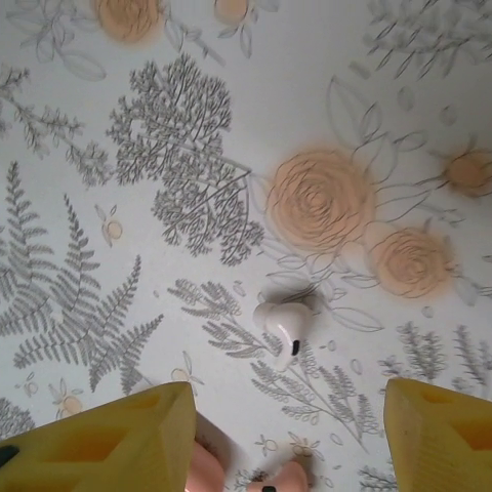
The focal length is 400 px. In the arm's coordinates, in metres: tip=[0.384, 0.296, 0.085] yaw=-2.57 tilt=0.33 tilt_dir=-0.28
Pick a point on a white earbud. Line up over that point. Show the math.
White earbud: at (285, 322)
Where the gripper would land: (325, 300)
Gap right in the image ≈ -0.014 m
Gap up in the image ≈ -0.005 m
Image right, in the arm's axes = (cos(yaw), sin(yaw)) = (cos(-2.57), sin(-2.57)) = (-0.841, -0.541)
Image up, in the arm's axes = (-sin(yaw), cos(yaw)) = (0.541, -0.841)
Move = gap right × image right + gap up × image up = -0.014 × (-0.841, -0.541) + (-0.005) × (0.541, -0.841) = (0.009, 0.012) m
Target = tip + move = (0.384, 0.296) + (0.009, 0.012) = (0.393, 0.308) m
Distance to move = √(0.009² + 0.012²) = 0.015 m
Lined up before the move (within 0.02 m)? 0.015 < 0.02, so yes
